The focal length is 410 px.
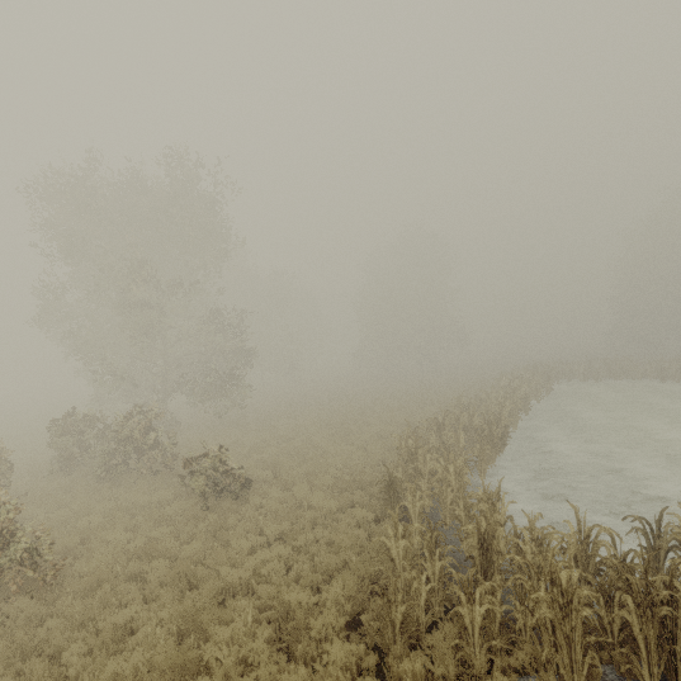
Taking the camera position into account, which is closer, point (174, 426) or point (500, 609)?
point (500, 609)

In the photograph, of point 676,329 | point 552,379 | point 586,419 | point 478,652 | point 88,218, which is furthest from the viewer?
point 676,329

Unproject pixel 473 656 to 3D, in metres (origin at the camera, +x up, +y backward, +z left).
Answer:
(-4.60, -5.89, -1.92)

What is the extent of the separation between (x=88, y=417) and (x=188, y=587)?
490 inches

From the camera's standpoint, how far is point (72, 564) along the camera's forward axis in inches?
382

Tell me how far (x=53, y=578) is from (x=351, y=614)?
6.51m

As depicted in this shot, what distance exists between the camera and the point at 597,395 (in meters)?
30.2

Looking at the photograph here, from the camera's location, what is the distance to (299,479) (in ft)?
47.4

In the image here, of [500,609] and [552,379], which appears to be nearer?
[500,609]

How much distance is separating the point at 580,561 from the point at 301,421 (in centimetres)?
1869

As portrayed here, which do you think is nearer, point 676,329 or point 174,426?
point 174,426

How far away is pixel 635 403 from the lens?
2667cm

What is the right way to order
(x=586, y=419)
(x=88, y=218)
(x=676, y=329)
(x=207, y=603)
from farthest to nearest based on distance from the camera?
(x=676, y=329), (x=586, y=419), (x=88, y=218), (x=207, y=603)

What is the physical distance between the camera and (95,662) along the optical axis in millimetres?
6192

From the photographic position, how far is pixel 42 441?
79.3 feet

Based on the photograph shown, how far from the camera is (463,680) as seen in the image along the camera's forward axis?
5937 millimetres

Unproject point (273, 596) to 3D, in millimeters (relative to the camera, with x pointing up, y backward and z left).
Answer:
(-5117, -7846, 1358)

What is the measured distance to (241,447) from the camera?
723 inches
